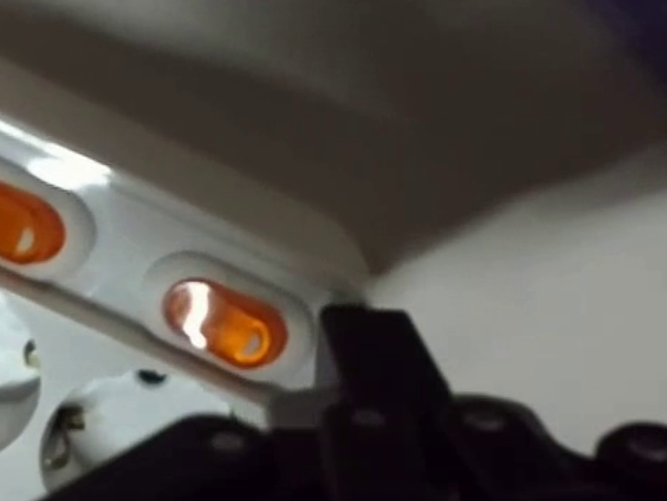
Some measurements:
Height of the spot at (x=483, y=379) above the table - 0.0 cm.
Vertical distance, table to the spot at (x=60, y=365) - 3.7 cm.
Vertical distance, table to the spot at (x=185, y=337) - 3.6 cm.
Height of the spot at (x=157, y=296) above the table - 3.5 cm.
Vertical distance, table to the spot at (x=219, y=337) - 3.6 cm.
